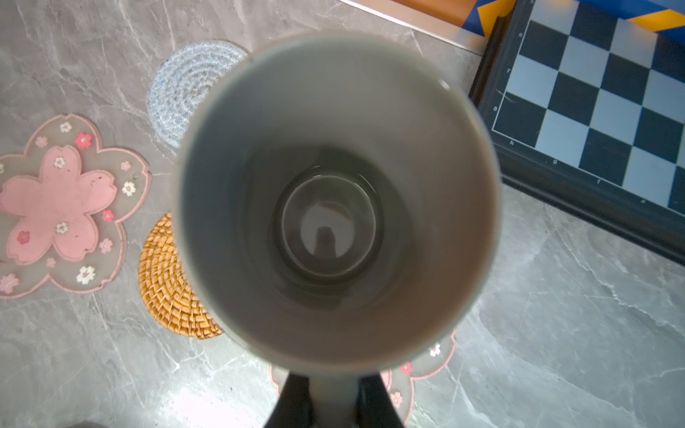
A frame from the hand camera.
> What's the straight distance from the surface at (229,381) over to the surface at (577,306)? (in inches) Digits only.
11.9
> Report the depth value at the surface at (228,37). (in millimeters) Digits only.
243
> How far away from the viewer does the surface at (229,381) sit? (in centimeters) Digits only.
19.5
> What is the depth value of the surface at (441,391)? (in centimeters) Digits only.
19.7
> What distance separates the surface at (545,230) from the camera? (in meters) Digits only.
0.219
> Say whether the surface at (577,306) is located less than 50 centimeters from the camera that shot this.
Yes
